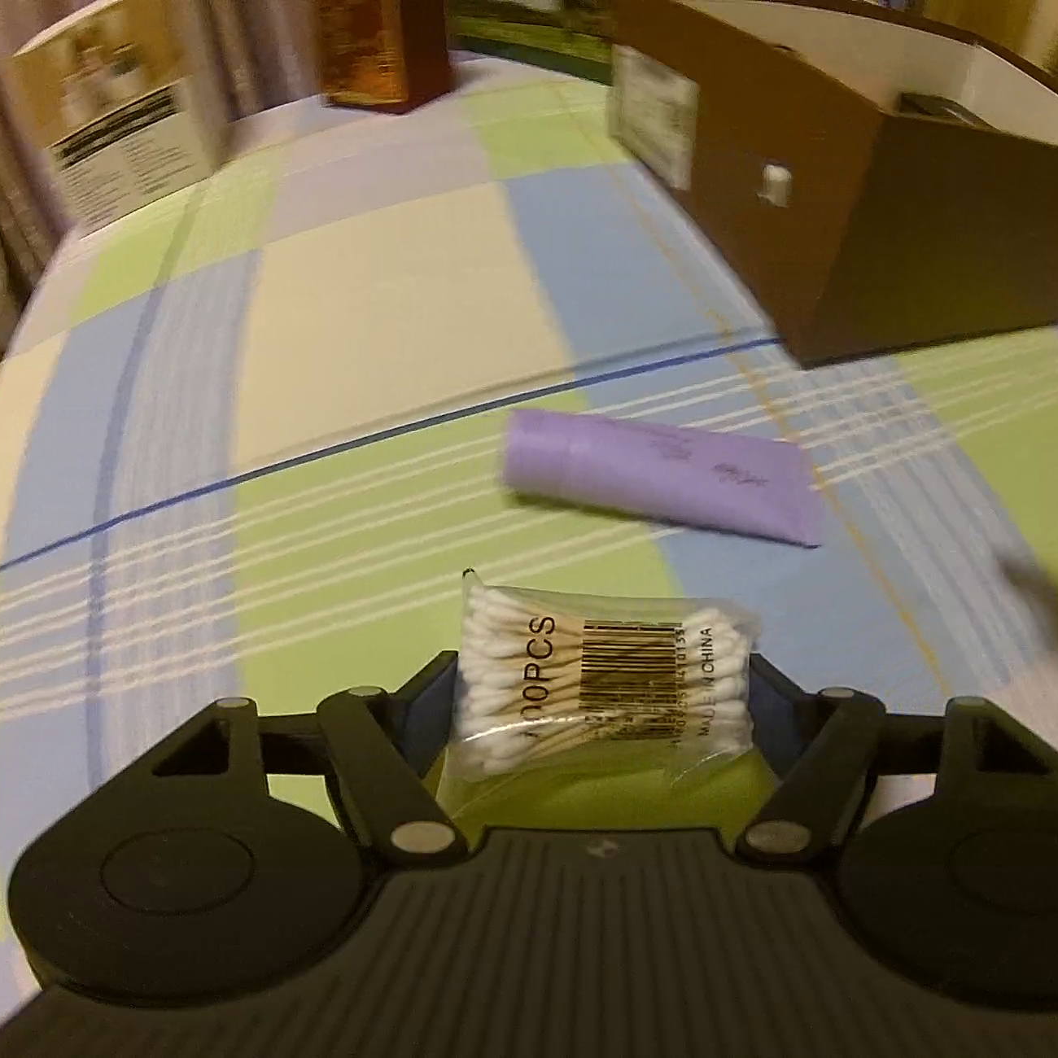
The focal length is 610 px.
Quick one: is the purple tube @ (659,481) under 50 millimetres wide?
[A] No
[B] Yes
[B]
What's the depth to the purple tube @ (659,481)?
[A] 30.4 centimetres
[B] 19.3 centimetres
[B]
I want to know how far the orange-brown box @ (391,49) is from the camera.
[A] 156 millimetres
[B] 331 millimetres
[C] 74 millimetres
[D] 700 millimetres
[B]
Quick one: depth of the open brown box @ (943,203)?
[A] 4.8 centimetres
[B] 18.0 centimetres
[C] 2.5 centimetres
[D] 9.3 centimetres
[B]
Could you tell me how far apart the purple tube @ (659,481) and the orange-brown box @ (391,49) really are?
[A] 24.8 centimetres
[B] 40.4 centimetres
[B]
